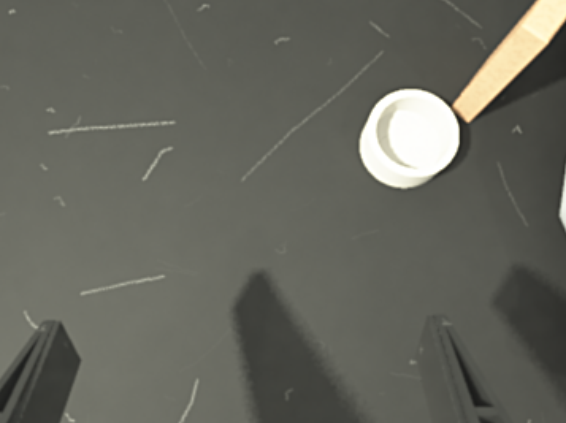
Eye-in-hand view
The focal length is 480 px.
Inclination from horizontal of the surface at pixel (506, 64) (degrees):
90
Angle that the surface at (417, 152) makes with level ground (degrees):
0
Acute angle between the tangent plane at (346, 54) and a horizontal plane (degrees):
0
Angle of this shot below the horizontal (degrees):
76
